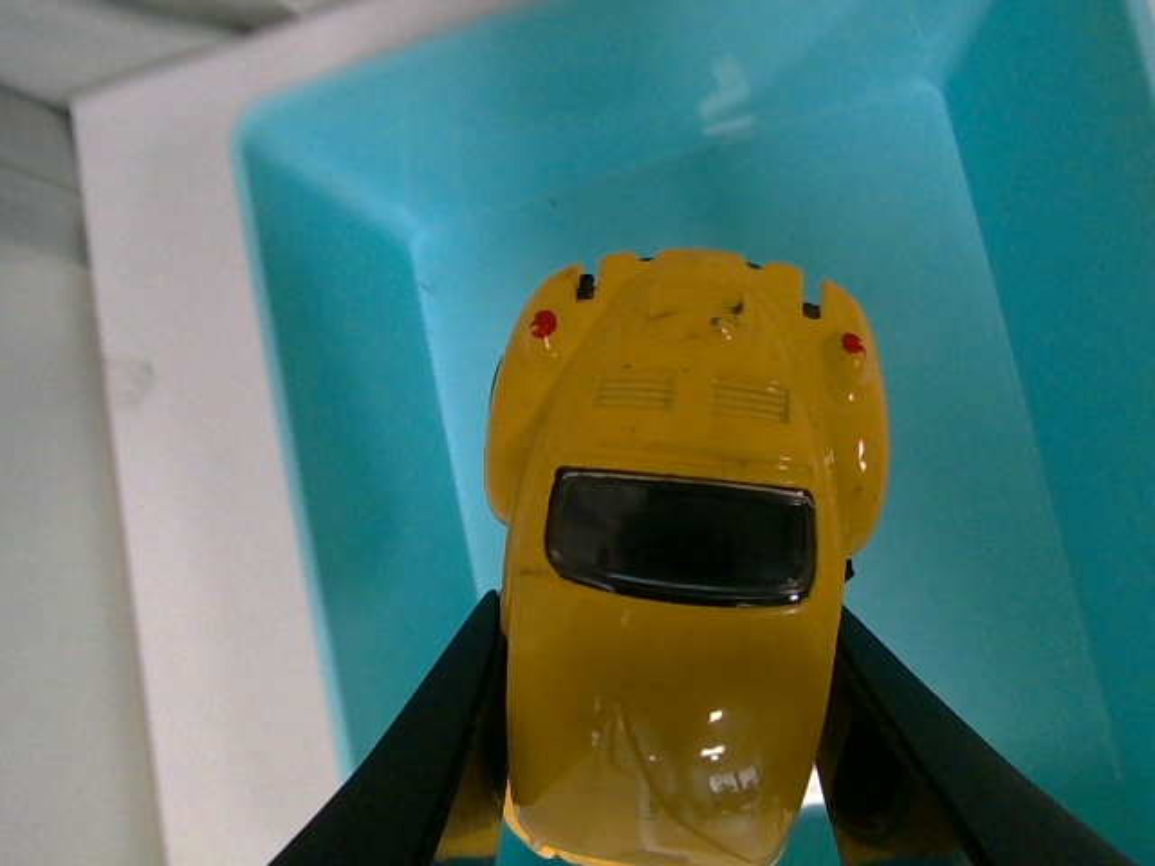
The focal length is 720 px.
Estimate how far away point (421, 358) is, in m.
0.304
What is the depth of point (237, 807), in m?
0.324
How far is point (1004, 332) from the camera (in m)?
0.261
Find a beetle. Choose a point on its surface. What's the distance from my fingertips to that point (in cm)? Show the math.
Where the fingertips would meet: at (640, 595), depth ≈ 10.2 cm
Beetle: at (677, 542), depth ≈ 7.0 cm
Forward = object depth - fingertip depth = 7.0 - 10.2 = -3.2 cm
Right of the fingertips ≈ 0.1 cm
Down from the fingertips ≈ -1.2 cm
Straight-line distance = √(forward² + right² + down²) = √((-3.2)² + 0.1² + (-1.2)²) = 3.4 cm
